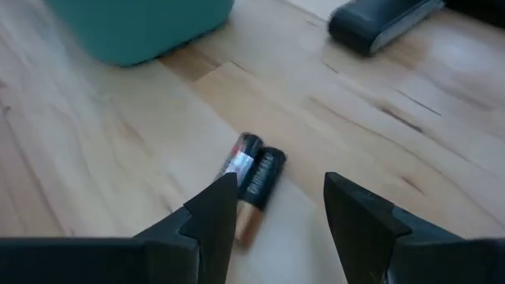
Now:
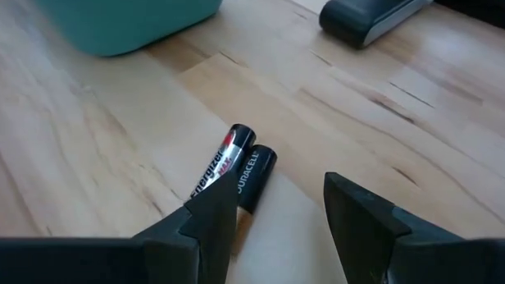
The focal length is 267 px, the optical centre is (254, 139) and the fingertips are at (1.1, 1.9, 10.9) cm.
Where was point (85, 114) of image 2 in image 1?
[103, 122]
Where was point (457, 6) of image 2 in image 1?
[468, 11]
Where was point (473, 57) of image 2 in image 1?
[483, 63]
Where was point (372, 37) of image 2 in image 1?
[378, 45]
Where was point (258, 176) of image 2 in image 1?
[268, 180]
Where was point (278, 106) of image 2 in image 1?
[287, 114]
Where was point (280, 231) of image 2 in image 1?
[286, 233]
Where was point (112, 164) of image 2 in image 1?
[129, 171]
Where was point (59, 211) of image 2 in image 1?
[80, 213]
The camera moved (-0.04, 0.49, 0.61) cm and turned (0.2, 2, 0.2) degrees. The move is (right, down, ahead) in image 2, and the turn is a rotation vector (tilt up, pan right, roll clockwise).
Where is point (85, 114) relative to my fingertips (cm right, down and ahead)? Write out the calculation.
In image 1: (103, 122)
Lens distortion: small
Corrected for the turn = (103, 122) rotated by (-0.2, -2, -0.2) degrees = (90, 123)
Parallax in y = 123 - 114 = 9 px, too small to triangulate
Depth by eye ≈ 15.4 cm
Right of the camera ≈ -9.9 cm
Down from the camera ≈ -1.4 cm
From the fingertips = (right, down, depth) - fingertips = (-9.9, -1.4, 15.4) - (1.1, 1.9, 10.9) = (-11.0, -3.3, 4.5) cm
If I closed now, would that point be between the fingertips? no
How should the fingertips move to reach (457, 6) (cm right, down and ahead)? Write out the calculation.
In image 1: (468, 11)
Lens distortion: small
Corrected for the turn = (468, 11) rotated by (-0.2, -2, -0.2) degrees = (452, 15)
Parallax in y = 15 - 6 = 9 px, too small to triangulate
Depth by eye ≈ 22.4 cm
Right of the camera ≈ 17.2 cm
Down from the camera ≈ -11.2 cm
From the fingertips = (right, down, depth) - fingertips = (17.2, -11.2, 22.4) - (1.1, 1.9, 10.9) = (16.1, -13.1, 11.5) cm
If I closed now, would that point be between the fingertips? no
